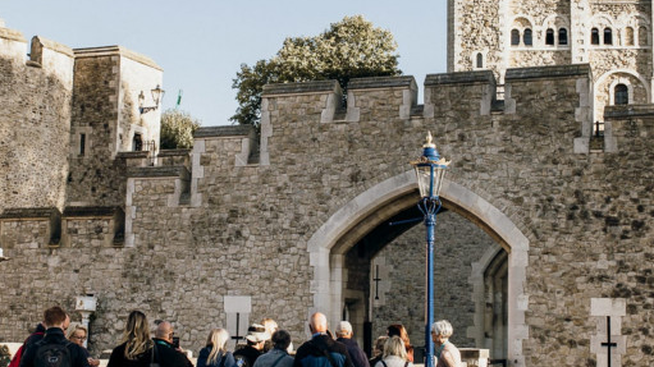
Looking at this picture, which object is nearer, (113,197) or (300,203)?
(300,203)

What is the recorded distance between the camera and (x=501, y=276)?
2686cm

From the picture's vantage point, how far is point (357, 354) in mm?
9866

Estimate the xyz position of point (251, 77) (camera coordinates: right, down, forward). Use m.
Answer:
(-3.06, -4.31, 42.88)

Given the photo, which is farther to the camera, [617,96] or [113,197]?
[617,96]

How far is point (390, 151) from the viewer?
16045 millimetres

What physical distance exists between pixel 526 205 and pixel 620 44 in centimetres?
5011

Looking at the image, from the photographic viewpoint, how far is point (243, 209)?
16771 millimetres

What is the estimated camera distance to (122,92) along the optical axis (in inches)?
1113

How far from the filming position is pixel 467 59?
6056cm

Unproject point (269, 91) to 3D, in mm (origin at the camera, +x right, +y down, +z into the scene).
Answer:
(-919, -1474, 16892)

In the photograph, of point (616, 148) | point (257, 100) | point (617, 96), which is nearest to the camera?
point (616, 148)

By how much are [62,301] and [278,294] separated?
3.87 m

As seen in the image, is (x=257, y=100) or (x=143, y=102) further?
(x=257, y=100)

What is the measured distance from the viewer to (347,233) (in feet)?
53.6

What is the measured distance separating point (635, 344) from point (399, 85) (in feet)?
16.9

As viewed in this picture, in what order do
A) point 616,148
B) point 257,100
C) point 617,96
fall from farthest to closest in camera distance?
point 617,96 → point 257,100 → point 616,148

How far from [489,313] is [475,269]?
1198 mm

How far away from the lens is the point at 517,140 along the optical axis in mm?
15382

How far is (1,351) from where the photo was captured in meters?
12.3

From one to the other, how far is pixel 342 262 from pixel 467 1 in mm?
46586

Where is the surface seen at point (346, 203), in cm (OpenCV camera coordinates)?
(30, 31, 1614)

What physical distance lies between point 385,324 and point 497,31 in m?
36.2
